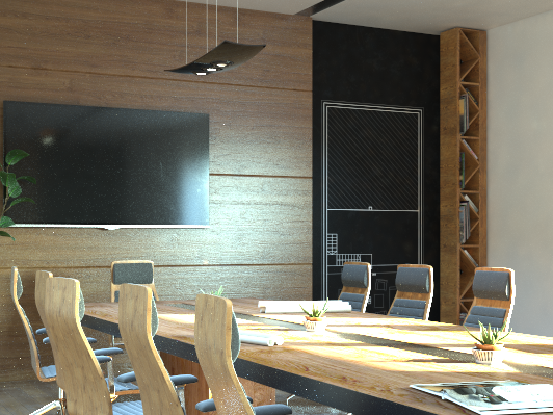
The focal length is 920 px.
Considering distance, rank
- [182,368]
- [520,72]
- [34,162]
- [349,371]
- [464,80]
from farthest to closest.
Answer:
1. [464,80]
2. [520,72]
3. [34,162]
4. [182,368]
5. [349,371]

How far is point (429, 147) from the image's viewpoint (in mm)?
10813

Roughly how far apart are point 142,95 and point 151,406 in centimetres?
563

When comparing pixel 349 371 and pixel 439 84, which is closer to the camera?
pixel 349 371

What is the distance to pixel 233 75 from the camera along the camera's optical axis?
9612 millimetres

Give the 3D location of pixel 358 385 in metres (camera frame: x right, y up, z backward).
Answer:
(0.29, -0.62, -3.21)

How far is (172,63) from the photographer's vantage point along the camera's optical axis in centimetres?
932

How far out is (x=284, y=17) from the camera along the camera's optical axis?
32.5 feet

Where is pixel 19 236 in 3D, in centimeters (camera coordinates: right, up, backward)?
(-239, -27, -860)

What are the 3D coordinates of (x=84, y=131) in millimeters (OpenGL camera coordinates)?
(-1827, 721, -8831)

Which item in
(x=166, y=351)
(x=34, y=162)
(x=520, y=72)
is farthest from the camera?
(x=520, y=72)

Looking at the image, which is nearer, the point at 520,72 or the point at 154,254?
the point at 154,254

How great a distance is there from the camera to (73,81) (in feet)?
29.1

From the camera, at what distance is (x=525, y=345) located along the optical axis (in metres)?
4.39

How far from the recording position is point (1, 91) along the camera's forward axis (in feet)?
28.1

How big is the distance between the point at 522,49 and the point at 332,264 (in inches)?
124

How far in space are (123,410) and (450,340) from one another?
172 centimetres

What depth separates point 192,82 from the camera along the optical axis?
9409 millimetres

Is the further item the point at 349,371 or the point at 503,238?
the point at 503,238

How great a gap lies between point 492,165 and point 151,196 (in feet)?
13.0

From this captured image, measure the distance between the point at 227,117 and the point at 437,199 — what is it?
284cm

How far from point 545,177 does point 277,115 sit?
2916mm

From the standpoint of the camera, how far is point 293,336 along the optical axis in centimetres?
483
